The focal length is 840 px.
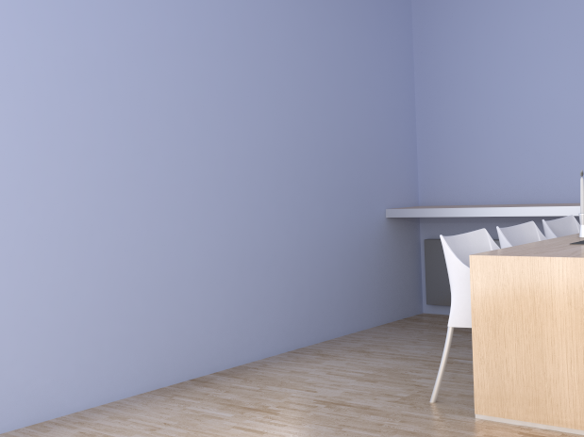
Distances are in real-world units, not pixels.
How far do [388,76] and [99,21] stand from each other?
2.55m

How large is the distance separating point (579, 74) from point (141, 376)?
136 inches

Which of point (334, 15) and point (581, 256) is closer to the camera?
point (581, 256)

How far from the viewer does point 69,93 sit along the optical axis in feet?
13.4

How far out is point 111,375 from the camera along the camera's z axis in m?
4.25

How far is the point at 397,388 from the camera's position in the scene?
13.8 ft

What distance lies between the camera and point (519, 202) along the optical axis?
19.4 feet

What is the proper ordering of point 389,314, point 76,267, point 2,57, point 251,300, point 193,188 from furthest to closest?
point 389,314 > point 251,300 > point 193,188 > point 76,267 > point 2,57

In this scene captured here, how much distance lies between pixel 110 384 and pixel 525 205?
9.75ft

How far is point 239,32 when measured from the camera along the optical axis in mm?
4961

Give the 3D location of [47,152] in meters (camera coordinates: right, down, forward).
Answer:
(-1.14, -0.31, 3.98)

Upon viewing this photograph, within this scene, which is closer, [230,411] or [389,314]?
[230,411]

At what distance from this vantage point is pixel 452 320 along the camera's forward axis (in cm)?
383

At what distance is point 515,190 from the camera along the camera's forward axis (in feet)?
19.4

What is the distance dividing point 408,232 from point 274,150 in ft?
5.32

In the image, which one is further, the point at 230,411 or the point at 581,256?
the point at 230,411

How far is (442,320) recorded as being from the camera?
20.0 ft

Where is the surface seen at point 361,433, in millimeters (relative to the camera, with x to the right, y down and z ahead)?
(293, 903, 3484)

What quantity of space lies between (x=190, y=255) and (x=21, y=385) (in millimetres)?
1173

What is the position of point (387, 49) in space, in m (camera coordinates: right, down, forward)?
(0.70, -1.24, 6.14)

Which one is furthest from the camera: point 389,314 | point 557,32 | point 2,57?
point 389,314

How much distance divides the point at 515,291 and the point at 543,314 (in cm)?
15

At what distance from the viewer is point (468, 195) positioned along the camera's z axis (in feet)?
20.2
